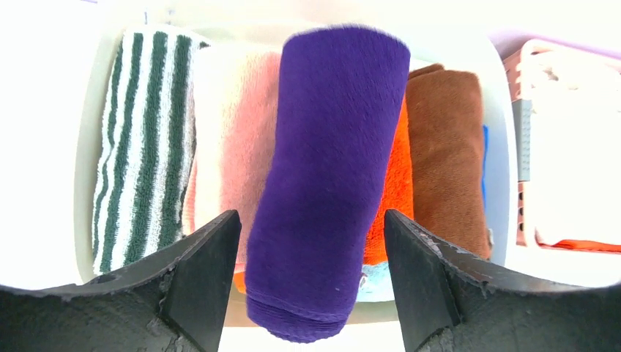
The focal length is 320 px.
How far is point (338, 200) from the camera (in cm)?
15.4
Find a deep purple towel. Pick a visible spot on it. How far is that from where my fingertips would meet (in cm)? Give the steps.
Where the fingertips would meet: at (311, 216), depth ≈ 14.9 cm
Deep purple towel: at (343, 62), depth ≈ 14.9 cm
Forward = object depth - fingertip depth = 14.9 - 14.9 = 0.0 cm
Right of the fingertips ≈ 1.5 cm
Down from the fingertips ≈ -7.2 cm
Straight-line distance = √(forward² + right² + down²) = √(0.0² + 1.5² + (-7.2)²) = 7.4 cm
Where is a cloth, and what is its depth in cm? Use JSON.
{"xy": [147, 131], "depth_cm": 21.2}
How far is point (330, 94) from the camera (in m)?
0.150
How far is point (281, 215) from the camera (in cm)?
16.1
